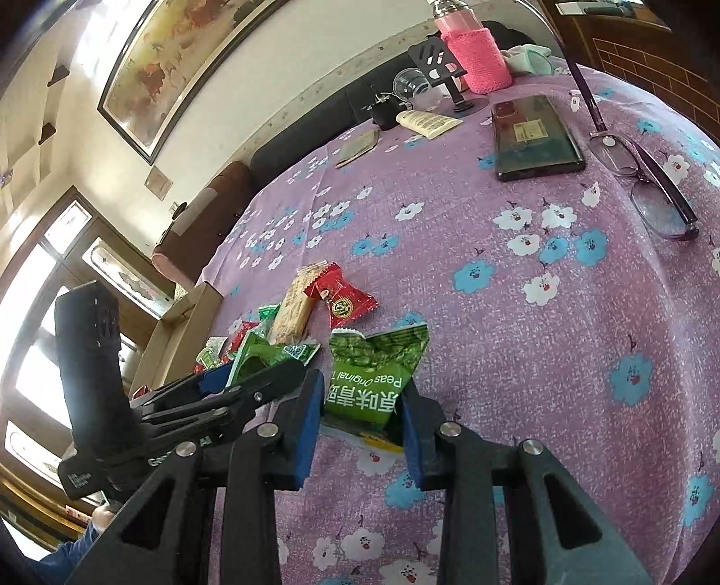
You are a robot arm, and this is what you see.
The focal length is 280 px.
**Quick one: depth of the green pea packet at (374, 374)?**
107 mm

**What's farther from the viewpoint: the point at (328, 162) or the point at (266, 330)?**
The point at (328, 162)

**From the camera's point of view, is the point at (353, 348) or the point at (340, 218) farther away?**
The point at (340, 218)

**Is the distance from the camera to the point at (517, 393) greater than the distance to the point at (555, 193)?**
No

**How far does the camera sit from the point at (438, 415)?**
85 mm

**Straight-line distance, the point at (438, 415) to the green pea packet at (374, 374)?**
32 mm

